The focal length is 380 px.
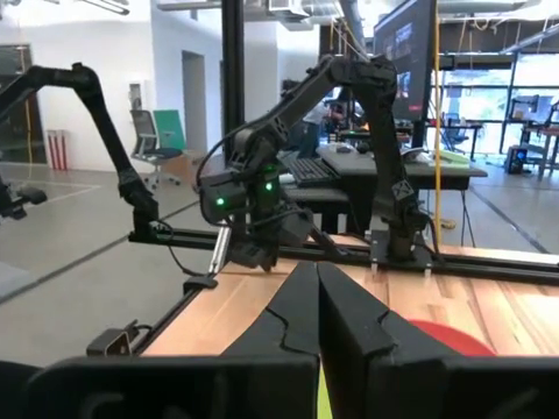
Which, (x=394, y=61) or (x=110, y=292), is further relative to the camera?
(x=110, y=292)

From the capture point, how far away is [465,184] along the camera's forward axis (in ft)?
3.815

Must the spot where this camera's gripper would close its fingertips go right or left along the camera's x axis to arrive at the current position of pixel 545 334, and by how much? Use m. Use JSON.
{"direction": "right", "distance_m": 0.399}

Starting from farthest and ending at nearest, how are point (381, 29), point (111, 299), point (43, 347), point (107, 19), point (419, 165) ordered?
point (107, 19) → point (111, 299) → point (43, 347) → point (381, 29) → point (419, 165)

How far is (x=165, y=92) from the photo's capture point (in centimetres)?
530.4

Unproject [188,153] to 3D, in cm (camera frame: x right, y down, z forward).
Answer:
(-127.4, -78.6, 530.9)

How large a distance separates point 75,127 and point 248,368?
591.8 centimetres

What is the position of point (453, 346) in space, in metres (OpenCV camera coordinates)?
(0.205, 0.161, 0.439)

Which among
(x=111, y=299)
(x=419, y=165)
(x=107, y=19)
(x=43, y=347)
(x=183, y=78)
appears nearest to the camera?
(x=419, y=165)

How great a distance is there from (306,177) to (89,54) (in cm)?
502.3

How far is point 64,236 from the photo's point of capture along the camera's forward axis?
10.385 feet

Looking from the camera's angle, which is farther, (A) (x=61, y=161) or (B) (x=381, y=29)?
(A) (x=61, y=161)

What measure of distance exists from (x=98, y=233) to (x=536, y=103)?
19.118ft

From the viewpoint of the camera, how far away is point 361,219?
3.811 ft

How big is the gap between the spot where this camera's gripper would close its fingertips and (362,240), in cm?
84.6

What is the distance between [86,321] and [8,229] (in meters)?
1.914

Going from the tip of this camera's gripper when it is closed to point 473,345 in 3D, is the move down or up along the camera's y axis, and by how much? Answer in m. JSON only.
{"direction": "down", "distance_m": 0.136}

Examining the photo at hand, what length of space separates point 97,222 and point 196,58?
3.235m

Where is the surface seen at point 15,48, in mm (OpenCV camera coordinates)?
(-3394, -2075, 4889)

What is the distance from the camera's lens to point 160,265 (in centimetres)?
268.2

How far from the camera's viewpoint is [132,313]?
6.817 feet

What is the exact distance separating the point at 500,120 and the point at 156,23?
192.96 inches

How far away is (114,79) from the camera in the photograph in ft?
16.850

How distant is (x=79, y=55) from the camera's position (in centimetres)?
505.3

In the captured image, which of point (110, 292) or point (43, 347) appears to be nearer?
point (43, 347)

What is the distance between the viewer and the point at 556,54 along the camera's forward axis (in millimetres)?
5132

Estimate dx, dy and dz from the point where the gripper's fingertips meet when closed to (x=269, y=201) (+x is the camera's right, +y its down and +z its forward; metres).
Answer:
(-0.029, -0.032, 0.528)
